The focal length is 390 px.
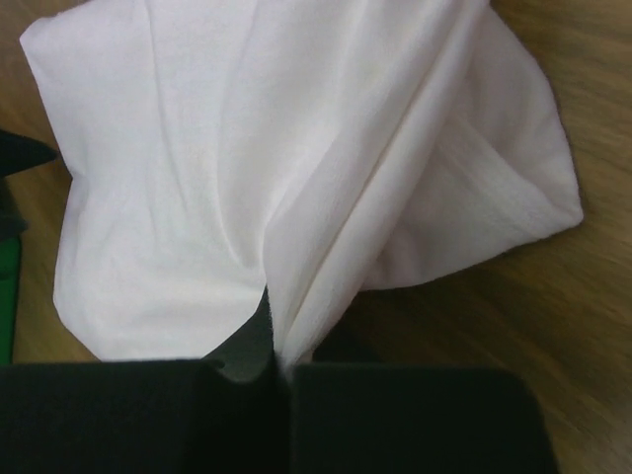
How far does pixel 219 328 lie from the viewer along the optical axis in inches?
6.66

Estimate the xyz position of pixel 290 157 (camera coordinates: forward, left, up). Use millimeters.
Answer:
(121, 9, 25)

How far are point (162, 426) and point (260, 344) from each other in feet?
0.188

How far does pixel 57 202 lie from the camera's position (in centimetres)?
30.8

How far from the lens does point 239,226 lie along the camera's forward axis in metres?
0.143

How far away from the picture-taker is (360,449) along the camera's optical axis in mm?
30

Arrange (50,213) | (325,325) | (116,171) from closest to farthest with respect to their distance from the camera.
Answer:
(325,325) < (116,171) < (50,213)

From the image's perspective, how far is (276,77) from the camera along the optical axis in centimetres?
11.9

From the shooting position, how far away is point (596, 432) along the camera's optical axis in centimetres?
11.5

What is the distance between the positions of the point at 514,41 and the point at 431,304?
0.285 feet

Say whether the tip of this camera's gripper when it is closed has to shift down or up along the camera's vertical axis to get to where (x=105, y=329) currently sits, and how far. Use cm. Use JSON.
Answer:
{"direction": "down", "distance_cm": 3.0}

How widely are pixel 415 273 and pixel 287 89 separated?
0.233 ft

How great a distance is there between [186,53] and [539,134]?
0.133 metres

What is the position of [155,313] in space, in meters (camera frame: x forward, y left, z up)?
(0.190, 0.081, -0.037)

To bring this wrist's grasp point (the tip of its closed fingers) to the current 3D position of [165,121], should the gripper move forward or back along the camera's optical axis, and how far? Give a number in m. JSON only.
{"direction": "forward", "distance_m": 0.019}

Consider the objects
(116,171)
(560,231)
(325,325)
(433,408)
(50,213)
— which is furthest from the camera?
(50,213)

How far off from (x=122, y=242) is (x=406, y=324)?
0.152m

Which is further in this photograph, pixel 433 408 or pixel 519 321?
pixel 519 321

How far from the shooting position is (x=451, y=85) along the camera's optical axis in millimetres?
96

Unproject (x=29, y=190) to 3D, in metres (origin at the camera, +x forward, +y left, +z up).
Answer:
(0.339, 0.256, 0.043)

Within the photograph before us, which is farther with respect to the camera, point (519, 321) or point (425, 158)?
point (519, 321)

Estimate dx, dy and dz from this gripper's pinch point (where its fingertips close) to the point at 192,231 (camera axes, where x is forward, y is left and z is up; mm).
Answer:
(21, 50, 23)

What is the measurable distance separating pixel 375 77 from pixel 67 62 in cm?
18.8

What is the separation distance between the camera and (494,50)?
10.6 cm

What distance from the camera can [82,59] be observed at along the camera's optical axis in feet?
0.643

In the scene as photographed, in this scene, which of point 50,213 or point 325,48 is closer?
point 325,48

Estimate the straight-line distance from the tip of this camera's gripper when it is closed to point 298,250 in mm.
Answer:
55
